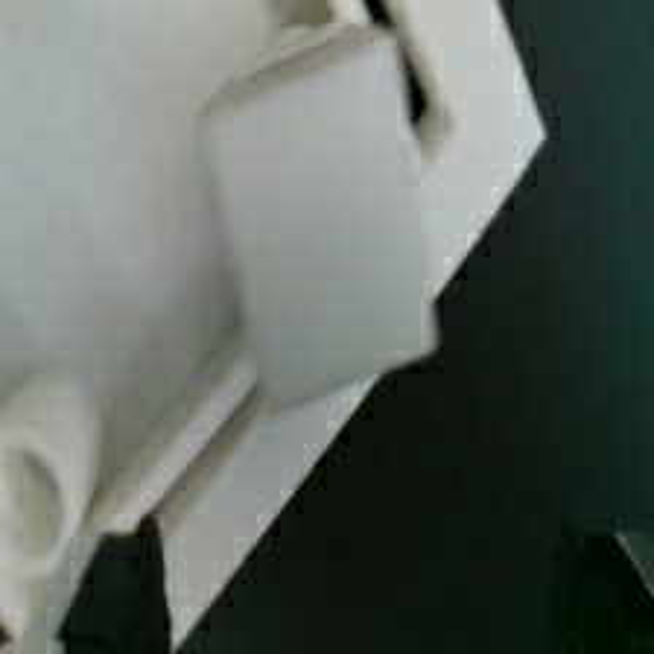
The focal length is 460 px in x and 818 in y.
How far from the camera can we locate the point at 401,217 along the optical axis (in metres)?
0.073

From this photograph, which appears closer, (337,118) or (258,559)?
(337,118)

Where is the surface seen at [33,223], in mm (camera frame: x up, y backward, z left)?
(18, -153, 99)

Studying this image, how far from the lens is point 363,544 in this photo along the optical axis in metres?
0.193

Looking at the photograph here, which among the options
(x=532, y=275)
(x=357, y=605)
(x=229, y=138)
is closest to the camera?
(x=229, y=138)

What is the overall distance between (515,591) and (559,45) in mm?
130

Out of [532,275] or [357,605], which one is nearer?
[532,275]

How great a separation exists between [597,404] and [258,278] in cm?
17.0

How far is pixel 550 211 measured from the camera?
17.1 cm

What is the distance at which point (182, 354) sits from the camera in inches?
6.58

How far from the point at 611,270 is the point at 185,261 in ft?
0.525

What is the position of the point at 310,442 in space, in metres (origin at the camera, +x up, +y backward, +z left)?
(-0.022, -0.151, 0.007)

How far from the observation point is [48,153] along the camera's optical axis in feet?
0.490

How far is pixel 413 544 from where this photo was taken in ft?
0.641

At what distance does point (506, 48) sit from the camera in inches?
5.12

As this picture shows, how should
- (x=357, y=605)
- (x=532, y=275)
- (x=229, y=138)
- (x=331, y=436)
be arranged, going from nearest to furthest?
(x=229, y=138), (x=331, y=436), (x=532, y=275), (x=357, y=605)

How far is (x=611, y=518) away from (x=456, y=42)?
14.8 centimetres

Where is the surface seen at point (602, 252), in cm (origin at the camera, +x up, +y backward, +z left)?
(1.5, -17.7, -10.4)

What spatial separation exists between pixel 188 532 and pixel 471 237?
10.6cm

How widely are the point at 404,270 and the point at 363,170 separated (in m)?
0.012

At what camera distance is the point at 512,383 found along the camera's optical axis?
18.4 cm

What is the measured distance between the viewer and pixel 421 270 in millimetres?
76
